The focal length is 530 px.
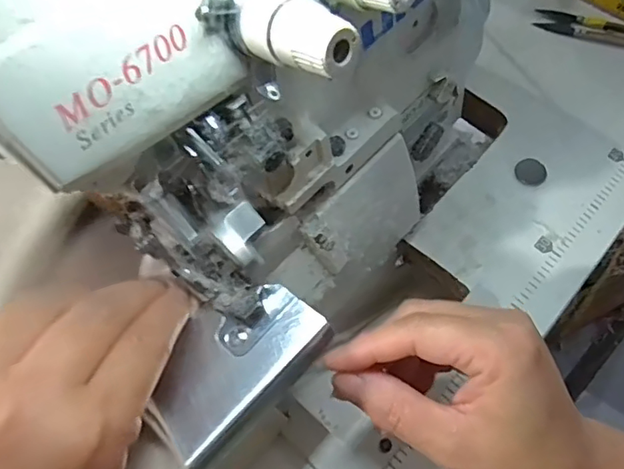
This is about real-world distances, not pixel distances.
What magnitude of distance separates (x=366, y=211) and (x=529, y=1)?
0.290 m

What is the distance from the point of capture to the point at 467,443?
214mm

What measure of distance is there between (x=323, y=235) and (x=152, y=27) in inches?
5.19

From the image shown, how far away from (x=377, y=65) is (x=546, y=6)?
271 mm

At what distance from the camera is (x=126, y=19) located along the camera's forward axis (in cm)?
16.5

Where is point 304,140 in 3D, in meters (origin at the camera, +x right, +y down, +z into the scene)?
(-0.002, -0.041, 0.239)

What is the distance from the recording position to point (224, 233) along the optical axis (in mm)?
229

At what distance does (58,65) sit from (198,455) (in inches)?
6.02

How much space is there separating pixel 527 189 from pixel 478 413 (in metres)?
0.199

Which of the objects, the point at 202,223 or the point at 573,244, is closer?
the point at 202,223

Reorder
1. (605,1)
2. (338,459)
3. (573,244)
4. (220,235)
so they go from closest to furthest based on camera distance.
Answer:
(220,235) < (338,459) < (573,244) < (605,1)

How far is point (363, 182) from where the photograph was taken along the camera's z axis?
28.6 centimetres

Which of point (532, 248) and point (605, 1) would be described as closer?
point (532, 248)

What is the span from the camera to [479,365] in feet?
0.697

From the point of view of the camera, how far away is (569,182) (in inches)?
14.08

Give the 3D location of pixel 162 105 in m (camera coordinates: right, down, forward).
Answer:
(-0.046, -0.041, 0.181)

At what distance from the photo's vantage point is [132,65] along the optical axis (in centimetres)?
17.0

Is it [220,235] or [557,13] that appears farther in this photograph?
[557,13]

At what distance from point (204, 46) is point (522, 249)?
0.815ft

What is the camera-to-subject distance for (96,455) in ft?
0.580

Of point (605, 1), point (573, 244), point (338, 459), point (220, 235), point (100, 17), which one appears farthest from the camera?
point (605, 1)

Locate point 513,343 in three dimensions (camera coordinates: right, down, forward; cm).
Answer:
(8.3, 4.5, 20.9)

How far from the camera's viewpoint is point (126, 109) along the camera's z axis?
0.576ft
